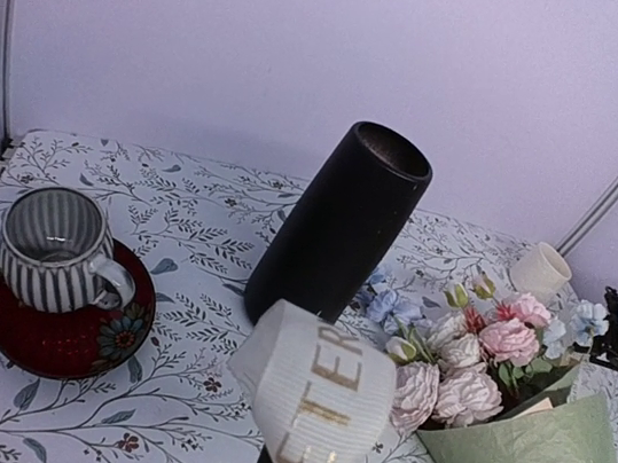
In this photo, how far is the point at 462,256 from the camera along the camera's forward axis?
25.43 inches

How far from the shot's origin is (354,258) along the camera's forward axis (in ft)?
0.97

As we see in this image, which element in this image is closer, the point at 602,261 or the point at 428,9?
the point at 428,9

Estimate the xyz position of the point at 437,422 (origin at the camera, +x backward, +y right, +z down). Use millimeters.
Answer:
(-345, 130, 189)

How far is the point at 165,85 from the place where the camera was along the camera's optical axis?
1.469ft

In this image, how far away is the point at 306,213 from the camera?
298 millimetres

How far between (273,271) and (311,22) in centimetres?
30.7

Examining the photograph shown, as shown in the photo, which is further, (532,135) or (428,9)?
(532,135)

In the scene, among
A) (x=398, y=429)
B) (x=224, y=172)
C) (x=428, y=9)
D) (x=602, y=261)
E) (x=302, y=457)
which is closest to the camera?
(x=302, y=457)

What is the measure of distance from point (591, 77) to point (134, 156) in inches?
29.91

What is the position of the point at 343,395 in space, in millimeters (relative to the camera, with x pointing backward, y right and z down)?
(-77, 7, 34)

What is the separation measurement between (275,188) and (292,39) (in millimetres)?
209

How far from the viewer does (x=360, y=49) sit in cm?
46.8

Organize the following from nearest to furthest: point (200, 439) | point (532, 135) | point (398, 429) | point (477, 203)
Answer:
point (200, 439) < point (398, 429) < point (532, 135) < point (477, 203)

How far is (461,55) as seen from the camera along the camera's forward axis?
0.49 m

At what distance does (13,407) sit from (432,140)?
2.068 feet

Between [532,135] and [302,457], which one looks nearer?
[302,457]

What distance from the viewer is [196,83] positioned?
0.46 meters

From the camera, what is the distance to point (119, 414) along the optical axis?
10.17 inches

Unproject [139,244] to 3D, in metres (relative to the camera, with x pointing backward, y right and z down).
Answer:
(-0.383, -0.178, 0.013)

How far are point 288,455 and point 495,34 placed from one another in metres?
0.59

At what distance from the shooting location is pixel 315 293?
318 mm
